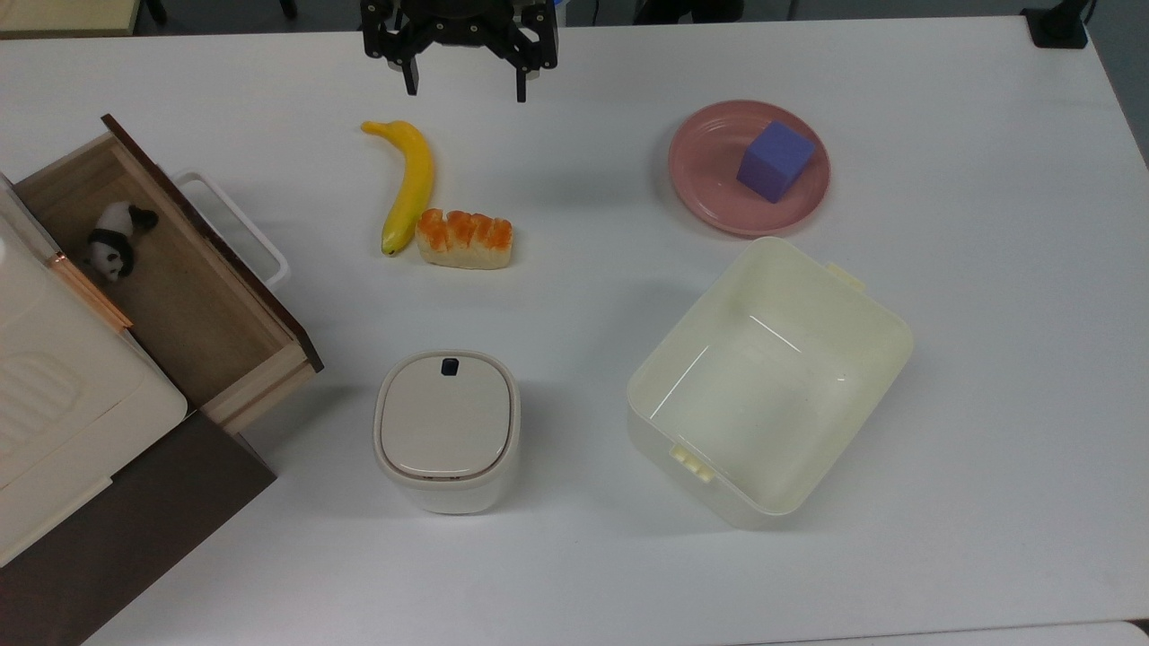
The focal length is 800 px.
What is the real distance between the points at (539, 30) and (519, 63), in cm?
3.9
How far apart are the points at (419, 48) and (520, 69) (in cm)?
8.0
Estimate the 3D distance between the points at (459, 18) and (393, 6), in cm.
6.9
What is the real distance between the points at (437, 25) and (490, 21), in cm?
3.9
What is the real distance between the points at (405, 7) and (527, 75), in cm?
11.2
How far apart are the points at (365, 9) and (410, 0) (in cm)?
3.6
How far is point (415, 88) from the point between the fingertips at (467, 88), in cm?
4.4
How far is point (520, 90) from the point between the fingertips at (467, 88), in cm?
5.0
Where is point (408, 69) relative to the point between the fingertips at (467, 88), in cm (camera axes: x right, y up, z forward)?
-4.3, 0.6, -3.3
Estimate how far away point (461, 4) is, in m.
0.55
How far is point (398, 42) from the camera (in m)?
0.64
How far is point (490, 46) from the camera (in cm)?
61.2
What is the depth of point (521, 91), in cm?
66.7
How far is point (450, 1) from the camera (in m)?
0.55
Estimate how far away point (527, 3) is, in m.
0.59
